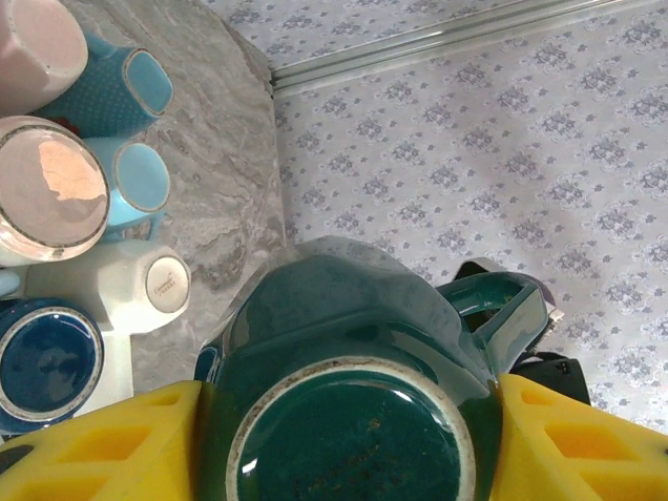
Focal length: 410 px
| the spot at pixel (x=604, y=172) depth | 0.660 meters |
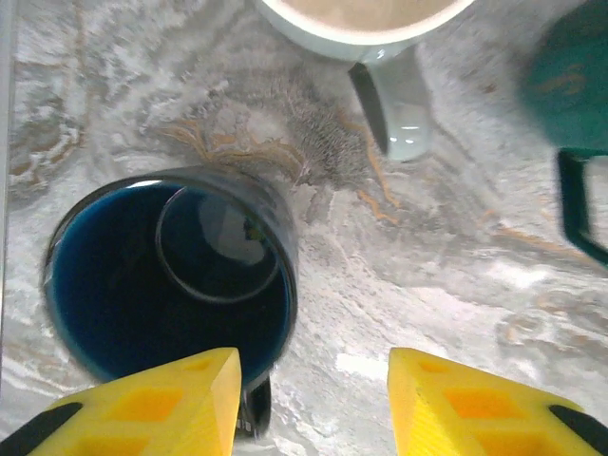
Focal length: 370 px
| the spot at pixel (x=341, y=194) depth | 0.207 meters |
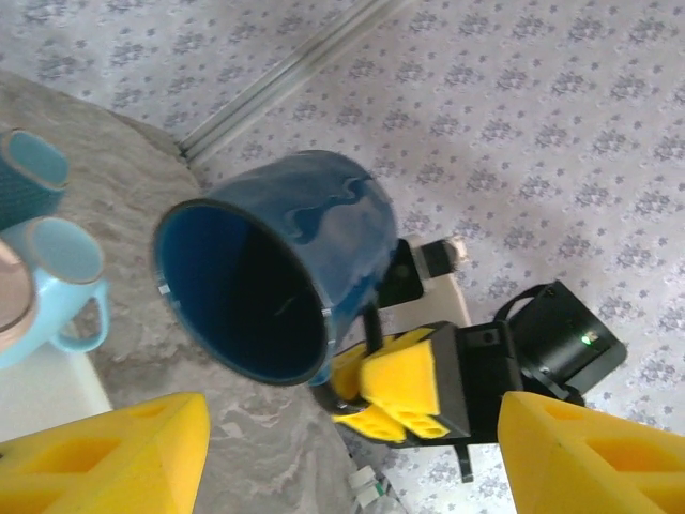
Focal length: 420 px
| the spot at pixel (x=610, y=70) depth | 0.661 meters |
